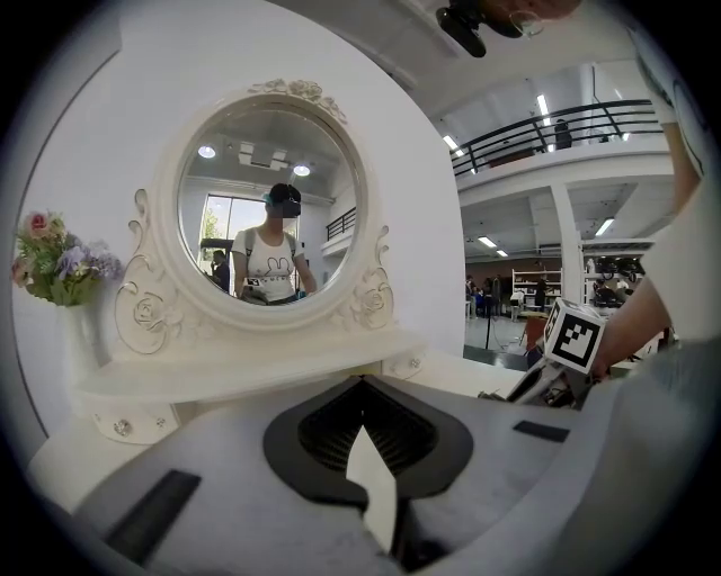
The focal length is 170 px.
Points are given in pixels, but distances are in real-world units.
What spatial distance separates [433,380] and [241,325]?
440mm

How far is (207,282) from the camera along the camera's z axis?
0.822ft

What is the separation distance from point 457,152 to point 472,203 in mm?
1354

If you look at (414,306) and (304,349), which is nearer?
(304,349)

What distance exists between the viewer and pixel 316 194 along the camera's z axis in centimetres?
42.4

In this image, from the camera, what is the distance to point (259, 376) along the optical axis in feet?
0.763

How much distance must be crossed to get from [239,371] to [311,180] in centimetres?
48.5

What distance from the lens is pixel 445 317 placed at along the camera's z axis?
774mm

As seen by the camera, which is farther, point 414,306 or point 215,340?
point 414,306

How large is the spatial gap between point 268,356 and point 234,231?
0.276 m

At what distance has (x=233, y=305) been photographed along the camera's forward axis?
27.3 centimetres

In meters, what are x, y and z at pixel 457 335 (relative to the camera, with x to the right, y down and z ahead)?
(0.569, 0.279, 0.884)

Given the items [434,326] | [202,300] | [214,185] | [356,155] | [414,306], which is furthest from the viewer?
[434,326]

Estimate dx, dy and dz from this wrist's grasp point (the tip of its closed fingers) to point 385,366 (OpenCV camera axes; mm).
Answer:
(50, 122, 247)

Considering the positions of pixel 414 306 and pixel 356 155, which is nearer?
pixel 356 155

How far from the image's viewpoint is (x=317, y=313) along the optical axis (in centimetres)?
37.1

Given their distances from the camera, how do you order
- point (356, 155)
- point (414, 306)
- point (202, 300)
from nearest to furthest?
1. point (202, 300)
2. point (356, 155)
3. point (414, 306)

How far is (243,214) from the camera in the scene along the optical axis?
0.319 metres

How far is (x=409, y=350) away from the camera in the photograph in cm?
38.0

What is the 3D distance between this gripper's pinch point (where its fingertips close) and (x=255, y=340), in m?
0.300

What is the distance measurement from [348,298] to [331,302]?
0.184 ft

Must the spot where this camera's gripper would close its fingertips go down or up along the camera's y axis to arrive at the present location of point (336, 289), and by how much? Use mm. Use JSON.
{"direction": "up", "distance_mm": 49}

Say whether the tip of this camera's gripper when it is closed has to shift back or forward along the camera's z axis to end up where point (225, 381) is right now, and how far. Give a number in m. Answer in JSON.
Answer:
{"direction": "forward", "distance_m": 0.089}

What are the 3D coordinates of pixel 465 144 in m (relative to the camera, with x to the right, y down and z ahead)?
(2.021, -2.744, 2.333)

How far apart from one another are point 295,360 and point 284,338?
5.8 centimetres

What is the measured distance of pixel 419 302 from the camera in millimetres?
632

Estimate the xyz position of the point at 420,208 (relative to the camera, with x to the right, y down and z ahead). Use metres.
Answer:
(0.257, -0.335, 0.653)
